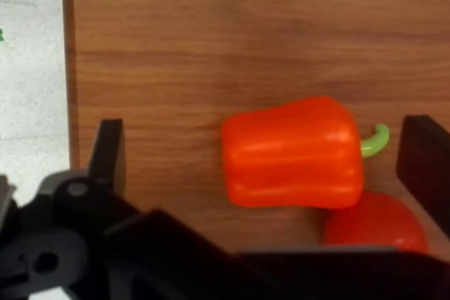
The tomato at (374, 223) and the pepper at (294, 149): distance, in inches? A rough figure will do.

Estimated: 2 inches.

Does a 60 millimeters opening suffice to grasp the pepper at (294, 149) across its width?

yes

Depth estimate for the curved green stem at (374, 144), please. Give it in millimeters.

The curved green stem at (374, 144) sits about 219 millimeters away.

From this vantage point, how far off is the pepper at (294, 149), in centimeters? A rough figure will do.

About 21 centimeters from the camera.

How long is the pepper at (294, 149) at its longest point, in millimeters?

I'd guess 67 millimeters.

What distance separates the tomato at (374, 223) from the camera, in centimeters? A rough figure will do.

It's about 22 centimeters away.

